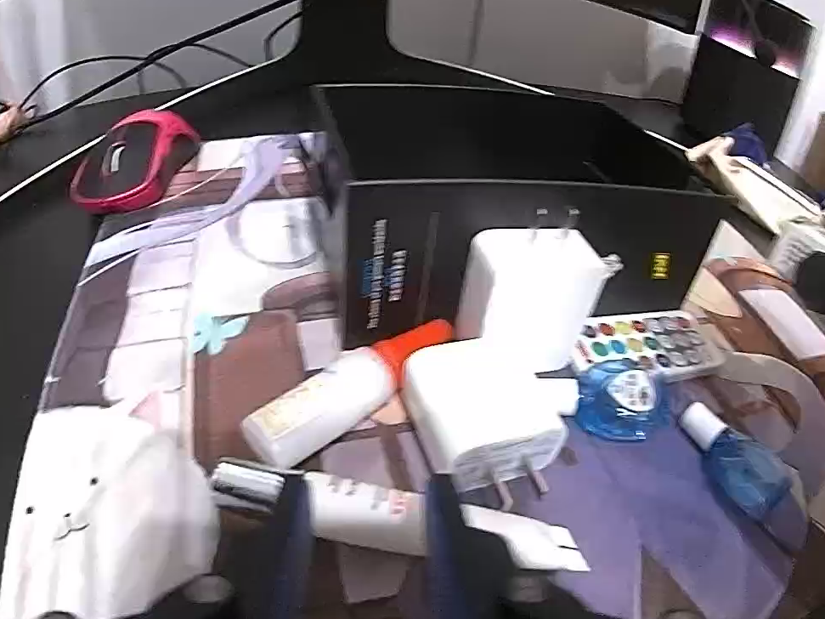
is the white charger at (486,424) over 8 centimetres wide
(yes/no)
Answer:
no
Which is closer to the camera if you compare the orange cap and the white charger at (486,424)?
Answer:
the white charger
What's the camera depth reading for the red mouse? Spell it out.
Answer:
twenty-seven centimetres
